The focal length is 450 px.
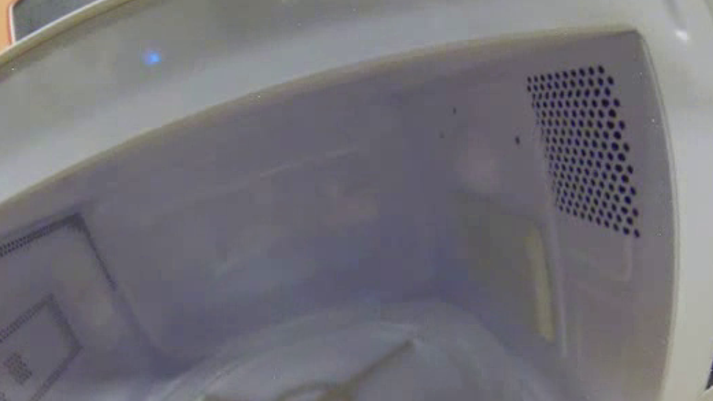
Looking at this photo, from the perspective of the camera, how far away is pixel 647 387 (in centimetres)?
12.5

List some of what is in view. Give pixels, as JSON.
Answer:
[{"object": "glass turntable", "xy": [383, 379]}]

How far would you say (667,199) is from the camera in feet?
0.345

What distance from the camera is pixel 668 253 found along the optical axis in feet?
0.358

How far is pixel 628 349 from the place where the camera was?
0.137 metres

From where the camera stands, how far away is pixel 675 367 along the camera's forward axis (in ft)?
0.377
